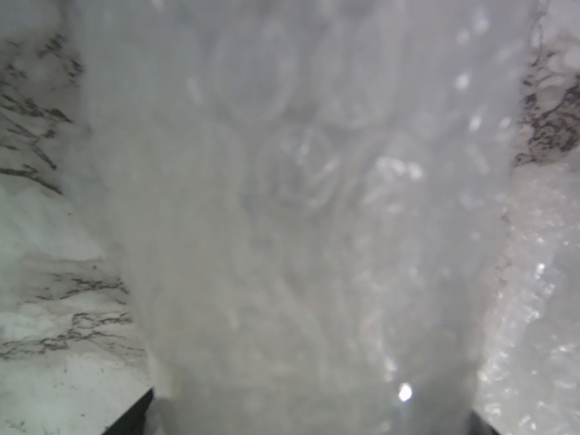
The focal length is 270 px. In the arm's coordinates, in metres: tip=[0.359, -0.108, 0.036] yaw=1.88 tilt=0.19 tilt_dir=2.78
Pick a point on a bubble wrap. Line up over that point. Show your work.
Bubble wrap: pixel (558, 314)
Spot straight below the gripper: (288, 333)
Offset right in the image ≈ 0.129 m
Offset up in the image ≈ 0.003 m
Image right, in the arm's axes = (cos(yaw), sin(yaw)) = (cos(1.88), sin(1.88)) = (-0.304, 0.953)
Image up, in the arm's axes = (-sin(yaw), cos(yaw)) = (-0.953, -0.304)
Move = offset right · image right + offset up · image up = 0.129 · (-0.304, 0.953) + 0.003 · (-0.953, -0.304) = (-0.042, 0.122) m
Target = tip + move = (0.359, -0.108) + (-0.042, 0.122) = (0.317, 0.014) m
Length of the move = √((-0.042)² + 0.122²) = 0.129 m
Lined up before moving (within 0.02 m)? 0.129 ≥ 0.02, so no
